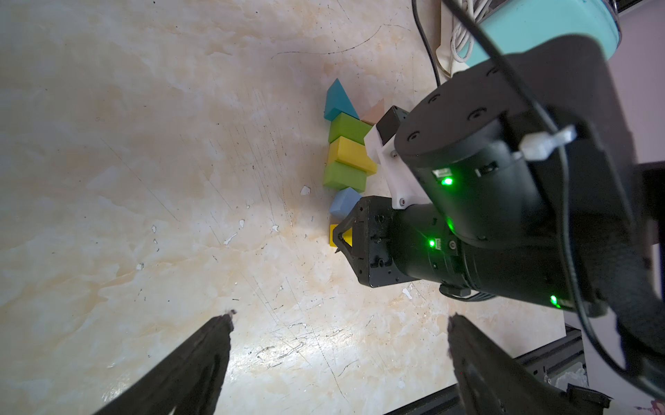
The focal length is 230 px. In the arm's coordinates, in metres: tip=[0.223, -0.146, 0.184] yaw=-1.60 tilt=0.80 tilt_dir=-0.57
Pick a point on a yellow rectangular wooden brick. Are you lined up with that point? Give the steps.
Yellow rectangular wooden brick: at (347, 151)
Where the gripper would land, going straight down: (257, 280)
Offset right in the image ≈ 0.093 m
Offset up in the image ≈ 0.139 m
Image right, in the arm's axes = (cos(yaw), sin(yaw)) = (cos(-1.60), sin(-1.60)) = (-0.029, -1.000)
Image up, in the arm's axes = (-sin(yaw), cos(yaw)) = (1.000, -0.029)
Move = offset right × image right + offset up × image up = 0.093 × (-0.029, -1.000) + 0.139 × (1.000, -0.029) = (0.136, -0.097) m
Goal = tip + move = (0.223, -0.146) + (0.136, -0.097) = (0.359, -0.243) m
Length of the move = √(0.136² + (-0.097)²) = 0.167 m
Lined up (within 0.02 m)? 0.167 ≥ 0.02, so no
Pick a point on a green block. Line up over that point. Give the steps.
Green block: at (343, 176)
Where the gripper would land, going straight down: (257, 280)
Offset right in the image ≈ 0.089 m
Offset up in the image ≈ 0.111 m
Image right, in the arm's axes = (cos(yaw), sin(yaw)) = (cos(-1.60), sin(-1.60)) = (-0.029, -1.000)
Image up, in the arm's axes = (-sin(yaw), cos(yaw)) = (1.000, -0.029)
Move = offset right × image right + offset up × image up = 0.089 × (-0.029, -1.000) + 0.111 × (1.000, -0.029) = (0.108, -0.092) m
Goal = tip + move = (0.223, -0.146) + (0.108, -0.092) = (0.331, -0.238) m
Length of the move = √(0.108² + (-0.092)²) = 0.142 m
Lined up before moving (within 0.02 m)? 0.142 ≥ 0.02, so no
